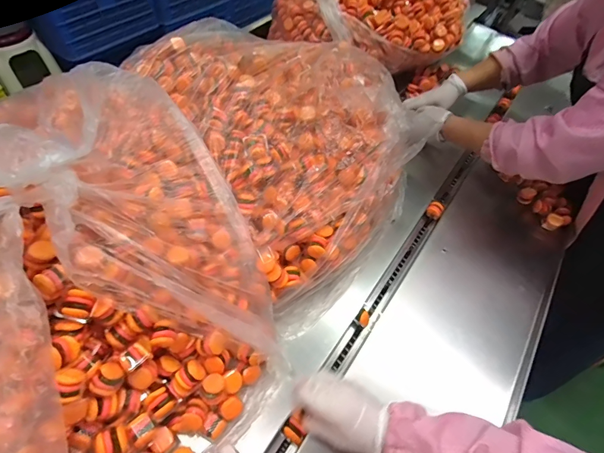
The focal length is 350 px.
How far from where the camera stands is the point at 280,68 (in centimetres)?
69.2

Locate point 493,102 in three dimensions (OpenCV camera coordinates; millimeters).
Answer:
(534, -346, 984)

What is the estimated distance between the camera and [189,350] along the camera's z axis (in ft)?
1.60

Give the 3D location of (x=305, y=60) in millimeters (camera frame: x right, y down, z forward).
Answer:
(7, -337, 716)

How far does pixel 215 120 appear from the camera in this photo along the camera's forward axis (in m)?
0.60

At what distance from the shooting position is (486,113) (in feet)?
3.37

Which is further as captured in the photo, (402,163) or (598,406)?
(598,406)

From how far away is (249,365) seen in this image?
1.652 feet

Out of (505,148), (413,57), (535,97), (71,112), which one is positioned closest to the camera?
(71,112)

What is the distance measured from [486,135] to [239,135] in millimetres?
491

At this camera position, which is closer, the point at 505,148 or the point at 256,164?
the point at 256,164

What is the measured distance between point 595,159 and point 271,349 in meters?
0.61

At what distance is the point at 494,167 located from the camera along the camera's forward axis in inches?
28.69

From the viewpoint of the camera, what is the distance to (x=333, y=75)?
2.294 ft

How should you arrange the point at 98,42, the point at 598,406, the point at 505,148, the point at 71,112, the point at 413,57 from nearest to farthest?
the point at 71,112 → the point at 505,148 → the point at 413,57 → the point at 598,406 → the point at 98,42

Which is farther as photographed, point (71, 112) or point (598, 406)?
point (598, 406)

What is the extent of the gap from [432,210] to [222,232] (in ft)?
1.52

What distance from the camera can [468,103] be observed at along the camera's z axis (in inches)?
40.53

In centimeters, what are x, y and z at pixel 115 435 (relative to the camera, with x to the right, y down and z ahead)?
(-21.6, 24.2, 40.7)

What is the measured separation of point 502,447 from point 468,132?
1.932ft

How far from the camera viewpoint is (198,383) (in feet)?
1.54

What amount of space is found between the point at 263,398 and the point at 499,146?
630 millimetres

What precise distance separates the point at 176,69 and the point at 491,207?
723mm
